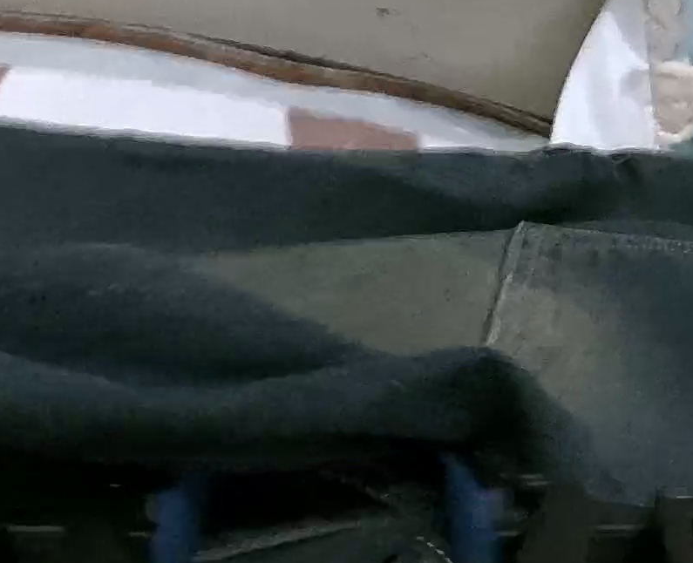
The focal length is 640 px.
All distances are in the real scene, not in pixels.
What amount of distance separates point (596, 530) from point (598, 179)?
0.176 meters

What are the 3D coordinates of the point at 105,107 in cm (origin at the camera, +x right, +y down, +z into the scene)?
(-10.5, -7.7, 26.2)

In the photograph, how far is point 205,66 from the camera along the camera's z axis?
30.9 cm

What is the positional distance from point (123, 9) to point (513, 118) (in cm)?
23.3

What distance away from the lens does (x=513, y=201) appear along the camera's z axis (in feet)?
0.723

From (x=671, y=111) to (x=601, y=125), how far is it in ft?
0.198

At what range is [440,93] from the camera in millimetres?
361

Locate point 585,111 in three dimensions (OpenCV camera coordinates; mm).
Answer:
(126, -90, 318)

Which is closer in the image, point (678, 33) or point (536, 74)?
point (678, 33)

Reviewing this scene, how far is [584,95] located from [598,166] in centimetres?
10.3

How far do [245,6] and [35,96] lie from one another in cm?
12.5

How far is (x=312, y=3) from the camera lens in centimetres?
32.5

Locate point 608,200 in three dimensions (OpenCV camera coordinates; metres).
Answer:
(0.099, -0.031, 0.228)

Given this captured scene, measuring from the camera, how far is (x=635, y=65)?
1.064 ft

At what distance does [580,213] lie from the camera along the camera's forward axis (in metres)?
0.224

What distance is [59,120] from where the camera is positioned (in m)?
0.246

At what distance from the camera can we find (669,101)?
1.101ft

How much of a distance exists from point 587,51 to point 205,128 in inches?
8.04

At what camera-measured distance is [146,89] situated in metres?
0.280
